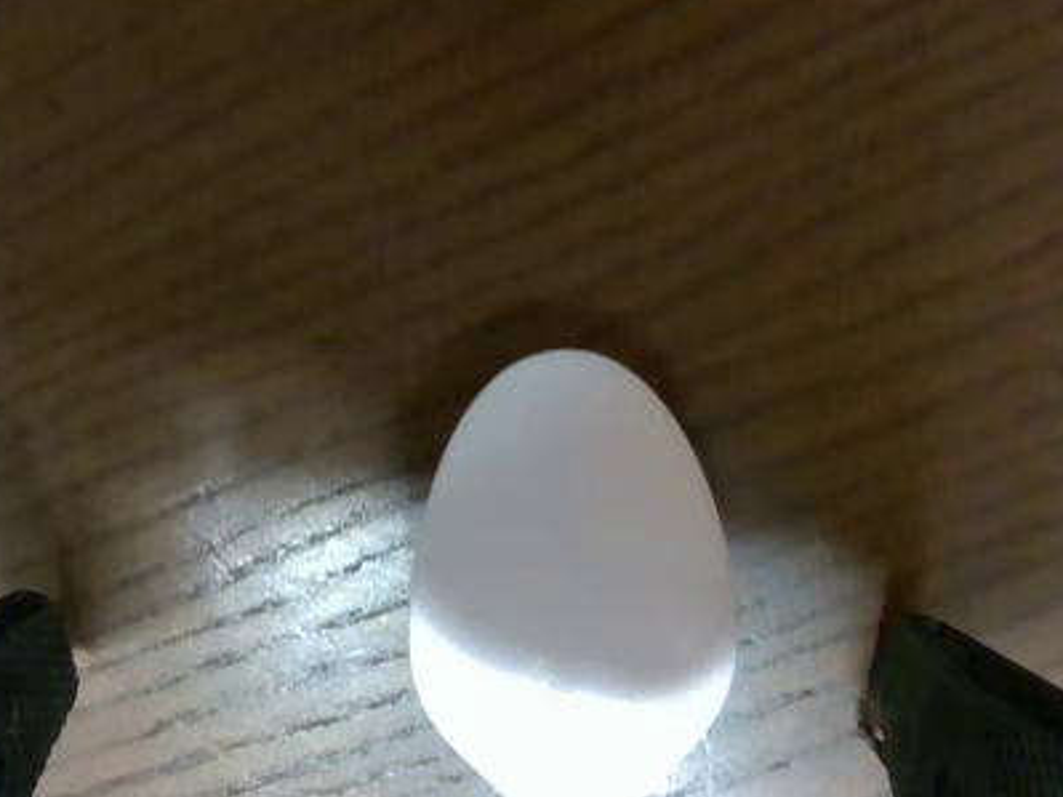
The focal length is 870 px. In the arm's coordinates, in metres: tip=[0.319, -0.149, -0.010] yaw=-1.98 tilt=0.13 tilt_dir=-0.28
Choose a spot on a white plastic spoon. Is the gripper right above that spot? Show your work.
White plastic spoon: pixel (568, 547)
Going straight down, the gripper lands at: (464, 673)
Gap right in the picture ≈ 0.011 m
Gap up in the picture ≈ 0.018 m
Picture right, in the arm's axes = (cos(yaw), sin(yaw)) = (cos(-1.98), sin(-1.98)) = (-0.398, -0.917)
Picture up, in the arm's axes = (-sin(yaw), cos(yaw)) = (0.917, -0.398)
Move = gap right × picture right + gap up × picture up = 0.011 × (-0.398, -0.917) + 0.018 × (0.917, -0.398) = (0.012, -0.017) m
New position = tip + move = (0.319, -0.149) + (0.012, -0.017) = (0.331, -0.166) m
Distance to move = √(0.012² + (-0.017)²) = 0.021 m
Lined up (within 0.02 m)? 0.021 ≥ 0.02, so no
